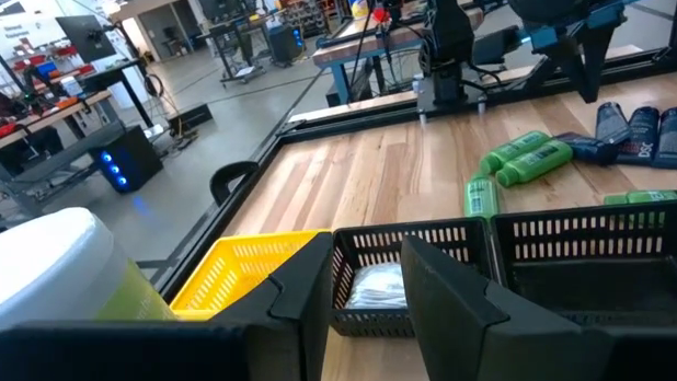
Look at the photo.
how far away is the spot at pixel 514,265 from the spot at pixel 649,284
[A] 321 mm
[B] 147 mm
[C] 217 mm
[D] 100 mm
Answer: [D] 100 mm
Could you estimate how far the spot at pixel 331,364 is from the camera?
[A] 172 mm
[B] 560 mm
[C] 310 mm
[D] 1009 mm
Answer: [C] 310 mm
Of the spot at pixel 488,293 and the spot at pixel 649,284, which is a longer way from the camera?
[A] the spot at pixel 488,293
[B] the spot at pixel 649,284
Answer: [B] the spot at pixel 649,284
please estimate depth for the spot at pixel 514,265
[A] 148 mm
[B] 224 mm
[C] 339 mm
Answer: [C] 339 mm
How far does the camera sit from the spot at pixel 271,170?
[A] 200 mm
[B] 465 mm
[C] 305 mm
[D] 708 mm
Answer: [D] 708 mm
How far is the spot at pixel 506,110 from where the picture was taken?
[A] 1915 mm
[B] 1098 mm
[C] 3338 mm
[D] 630 mm
Answer: [D] 630 mm
From where this photo was taken, how far away is the spot at pixel 608,137?
[A] 4017 mm
[B] 921 mm
[C] 1923 mm
[D] 441 mm
Answer: [D] 441 mm
